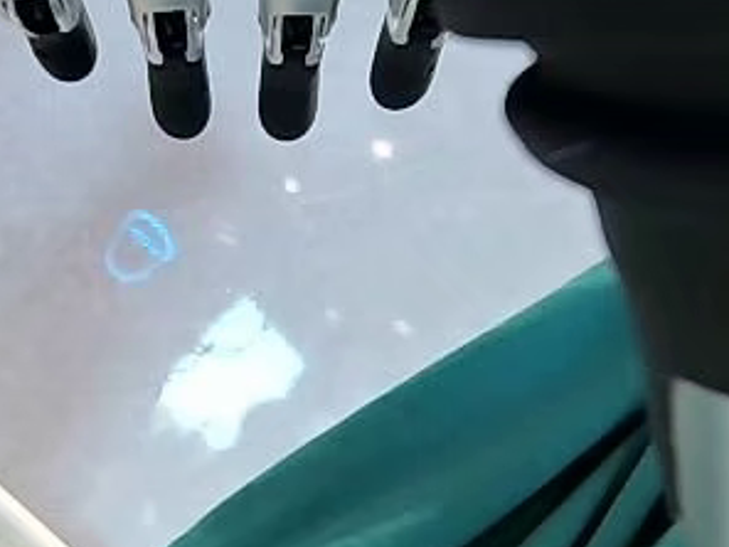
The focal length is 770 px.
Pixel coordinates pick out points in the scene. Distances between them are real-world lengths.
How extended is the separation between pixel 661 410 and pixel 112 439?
1.502 feet

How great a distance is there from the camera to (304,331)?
1.803ft

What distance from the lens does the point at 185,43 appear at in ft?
0.543

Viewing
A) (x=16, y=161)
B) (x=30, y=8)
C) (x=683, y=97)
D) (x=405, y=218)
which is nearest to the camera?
(x=683, y=97)

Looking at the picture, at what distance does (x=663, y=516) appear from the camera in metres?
0.140

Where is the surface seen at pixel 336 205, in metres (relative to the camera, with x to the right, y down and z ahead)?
(-0.021, -0.048, 0.548)

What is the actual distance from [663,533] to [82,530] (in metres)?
0.435

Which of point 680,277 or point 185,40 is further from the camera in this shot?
point 185,40

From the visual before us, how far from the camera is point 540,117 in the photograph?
7.1 cm

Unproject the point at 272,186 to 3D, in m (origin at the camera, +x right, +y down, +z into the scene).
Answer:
(-0.064, -0.060, 0.522)

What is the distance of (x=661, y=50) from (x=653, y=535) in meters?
0.104

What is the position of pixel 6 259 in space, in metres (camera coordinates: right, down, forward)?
(-0.220, -0.008, 0.450)

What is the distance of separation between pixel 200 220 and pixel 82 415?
0.484ft

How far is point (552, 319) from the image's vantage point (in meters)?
0.155

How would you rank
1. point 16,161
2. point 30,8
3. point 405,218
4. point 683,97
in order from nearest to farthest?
point 683,97 < point 30,8 < point 16,161 < point 405,218

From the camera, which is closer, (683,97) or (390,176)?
(683,97)

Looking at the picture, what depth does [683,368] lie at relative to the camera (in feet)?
0.255

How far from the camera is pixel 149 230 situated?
48.7 centimetres

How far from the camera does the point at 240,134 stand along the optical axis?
0.506 meters

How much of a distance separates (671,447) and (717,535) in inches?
0.43

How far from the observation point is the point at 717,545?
90 millimetres

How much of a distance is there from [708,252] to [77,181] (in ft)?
1.485

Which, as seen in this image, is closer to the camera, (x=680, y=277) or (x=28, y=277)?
(x=680, y=277)
